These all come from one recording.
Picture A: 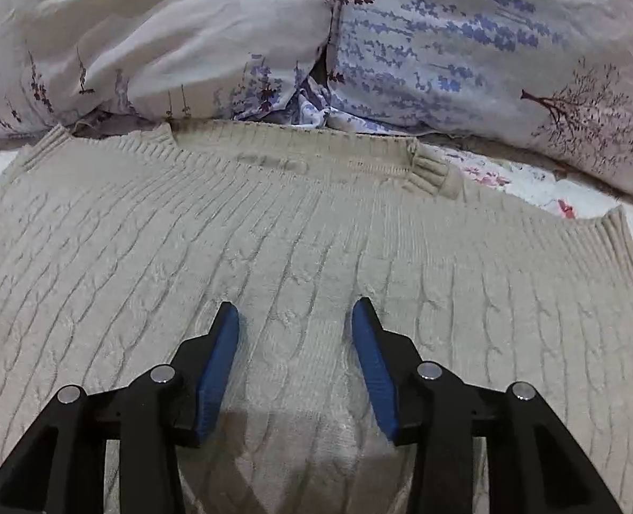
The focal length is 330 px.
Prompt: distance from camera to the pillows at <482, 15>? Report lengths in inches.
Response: 6.0 inches.

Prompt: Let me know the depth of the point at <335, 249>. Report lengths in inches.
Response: 6.1 inches.

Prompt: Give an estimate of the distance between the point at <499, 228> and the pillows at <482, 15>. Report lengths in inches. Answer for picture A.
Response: 5.5 inches.

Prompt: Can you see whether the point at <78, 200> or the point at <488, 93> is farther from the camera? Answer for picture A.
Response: The point at <488, 93>.

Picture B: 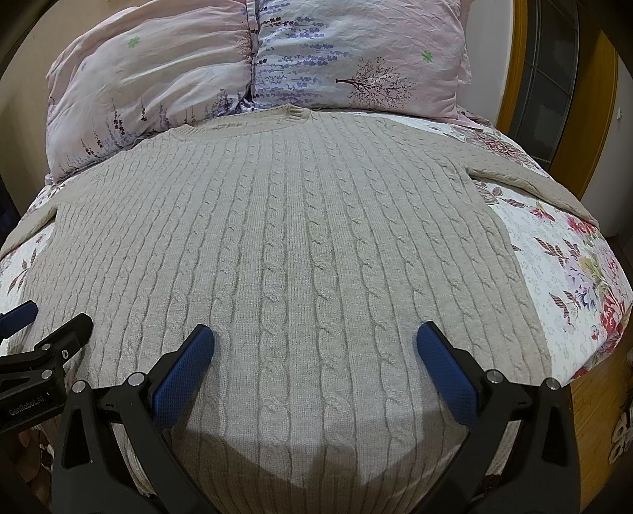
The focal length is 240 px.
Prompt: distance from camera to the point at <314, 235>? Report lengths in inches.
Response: 5.9 inches.

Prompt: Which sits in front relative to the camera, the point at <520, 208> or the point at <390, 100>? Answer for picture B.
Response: The point at <520, 208>.

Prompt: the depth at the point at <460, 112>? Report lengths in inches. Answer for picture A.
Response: 8.0 inches.

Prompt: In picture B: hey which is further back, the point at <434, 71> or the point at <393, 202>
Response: The point at <434, 71>.

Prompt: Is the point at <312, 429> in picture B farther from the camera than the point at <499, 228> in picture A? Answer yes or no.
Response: No.

